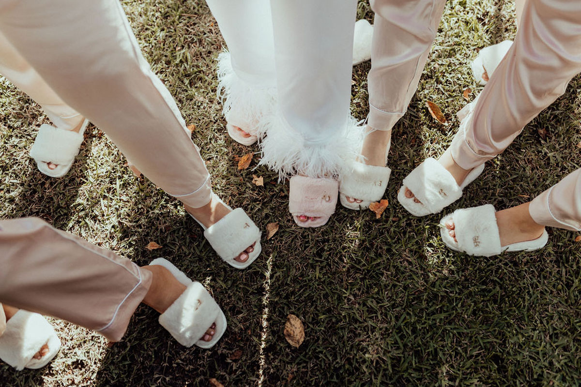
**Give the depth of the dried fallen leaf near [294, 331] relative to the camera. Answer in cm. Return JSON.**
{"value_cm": 111.7}

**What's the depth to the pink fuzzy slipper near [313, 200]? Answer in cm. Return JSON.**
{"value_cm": 114.8}

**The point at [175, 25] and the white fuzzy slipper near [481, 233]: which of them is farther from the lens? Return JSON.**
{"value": "point at [175, 25]"}

